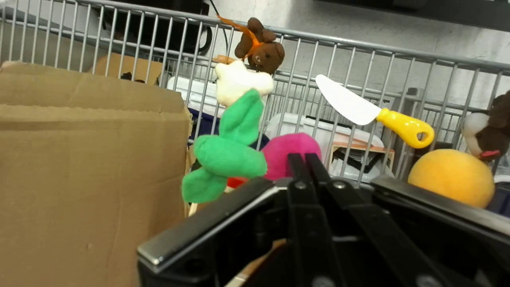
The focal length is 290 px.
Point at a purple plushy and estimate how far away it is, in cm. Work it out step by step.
Location: (300, 144)
Opposite edges: (266, 161), (318, 145)
Span in pixels = sqrt((318 - 266)^2 + (161 - 145)^2) = 54 px
Real span: about 3.4 cm
Distance = focal length * real span / span in pixels = 290 * 3.4 / 54 = 18.3 cm
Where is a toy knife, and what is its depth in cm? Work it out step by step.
Location: (353, 107)
Opposite edges: (320, 90), (431, 142)
Span in pixels = sqrt((431 - 320)^2 + (142 - 90)^2) = 123 px
Real span: about 12.2 cm
Distance = focal length * real span / span in pixels = 290 * 12.2 / 123 = 28.8 cm
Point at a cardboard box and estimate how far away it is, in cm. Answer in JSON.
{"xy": [94, 138], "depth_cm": 24.0}
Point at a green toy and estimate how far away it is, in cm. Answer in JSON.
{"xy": [229, 160], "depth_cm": 16.0}
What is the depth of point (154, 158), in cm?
31.2
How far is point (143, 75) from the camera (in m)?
0.799
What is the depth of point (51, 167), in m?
0.213
